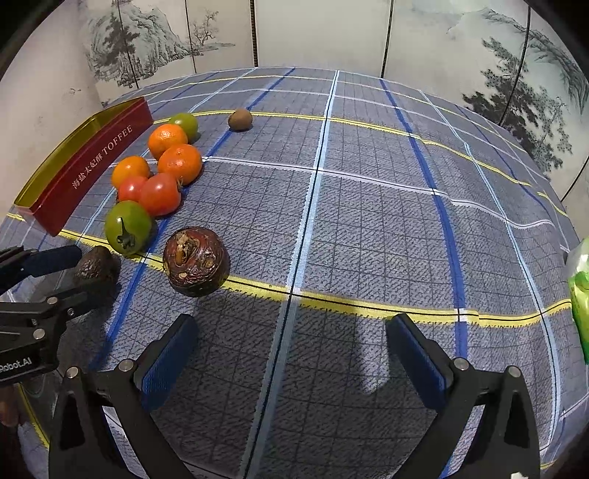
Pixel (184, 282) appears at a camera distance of 4.2 inches.
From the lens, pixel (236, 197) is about 6.4 inches away.
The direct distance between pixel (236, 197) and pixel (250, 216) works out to 0.9 inches.
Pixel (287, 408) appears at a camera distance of 3.5 inches.
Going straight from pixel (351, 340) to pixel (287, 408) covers 1.9 inches.
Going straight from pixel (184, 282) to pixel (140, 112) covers 11.9 inches.
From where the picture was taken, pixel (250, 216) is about 6.0 inches away.
